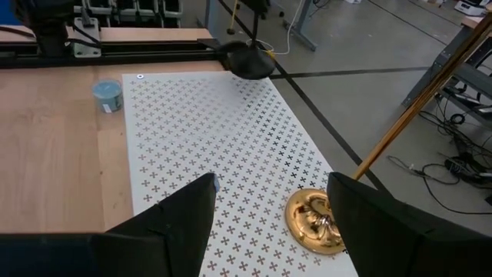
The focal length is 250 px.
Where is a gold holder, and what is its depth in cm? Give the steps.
Pixel: (315, 218)
Opposite edges: (300, 189), (322, 254)
Apparent size = sqrt((322 - 300)^2 + (254 - 189)^2) = 69 px
Physical size ≈ 6.4 cm
Depth = focal length * physical size / apparent size = 250 * 6.4 / 69 = 23.2 cm
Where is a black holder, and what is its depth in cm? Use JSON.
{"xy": [247, 58], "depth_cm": 36.4}
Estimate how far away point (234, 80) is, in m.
0.379
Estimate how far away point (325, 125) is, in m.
1.954
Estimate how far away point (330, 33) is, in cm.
333.4
